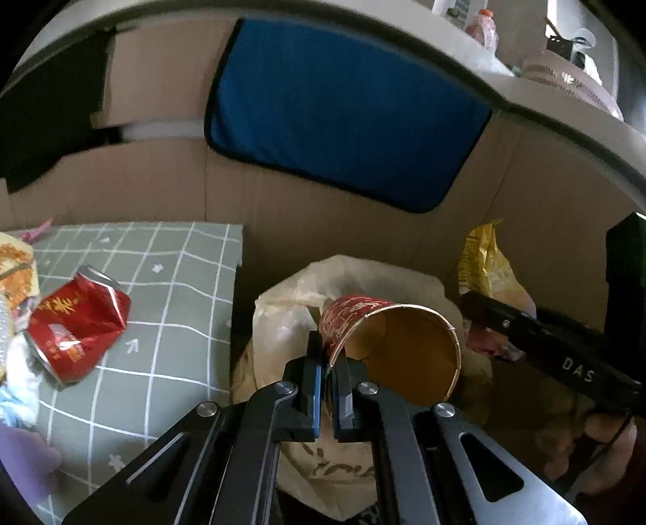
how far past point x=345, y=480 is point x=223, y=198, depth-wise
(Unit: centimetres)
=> About 18.0 cm.
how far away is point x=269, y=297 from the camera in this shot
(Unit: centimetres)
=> About 19.7 cm.
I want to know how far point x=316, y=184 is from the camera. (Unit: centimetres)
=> About 31.7 cm.
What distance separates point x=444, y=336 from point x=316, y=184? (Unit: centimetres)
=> About 26.3 cm.
